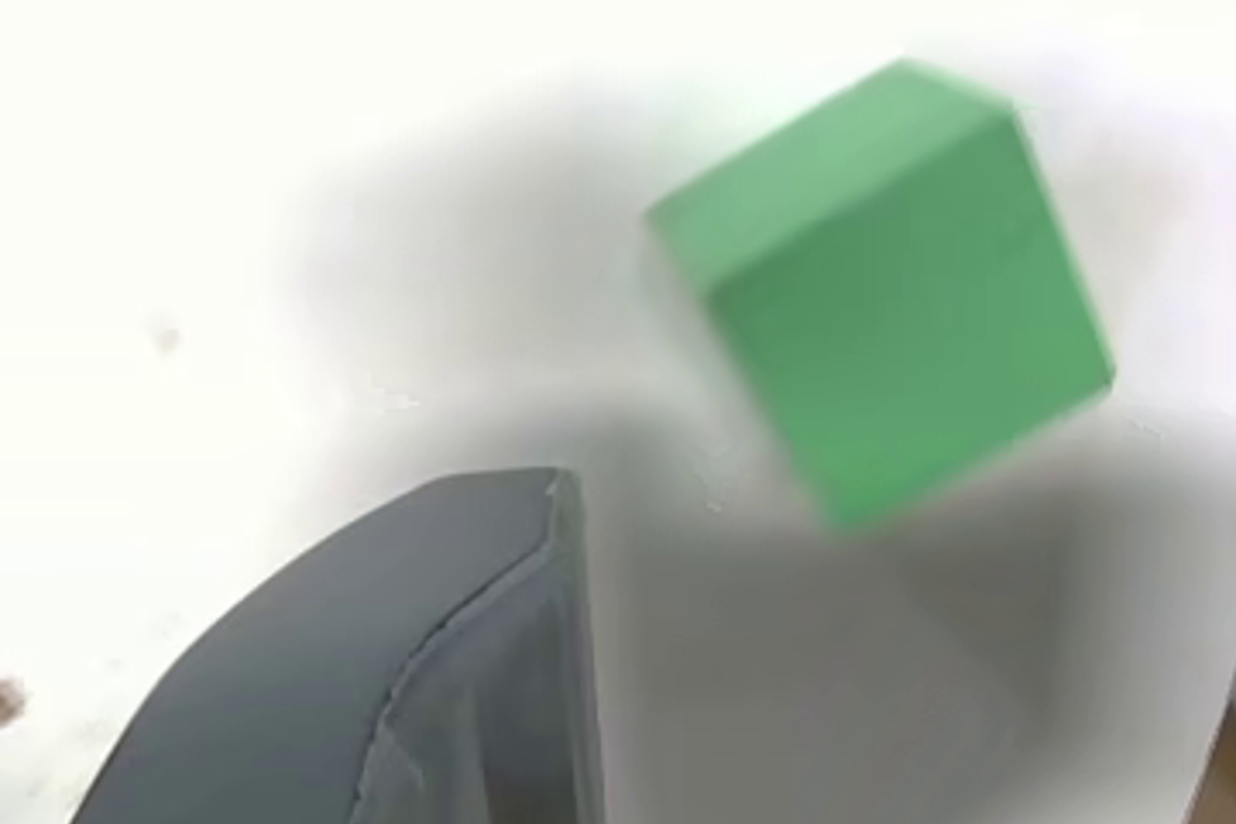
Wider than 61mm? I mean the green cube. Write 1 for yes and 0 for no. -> 0
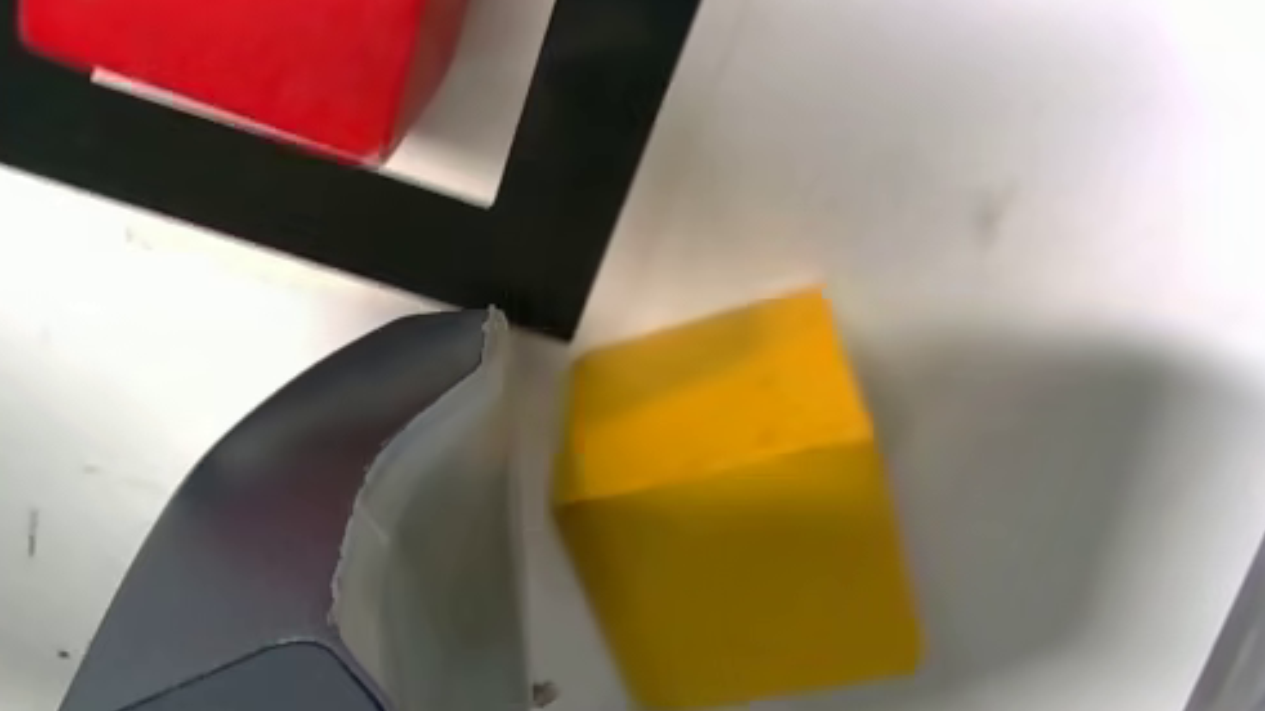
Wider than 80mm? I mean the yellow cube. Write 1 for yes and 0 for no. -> 0
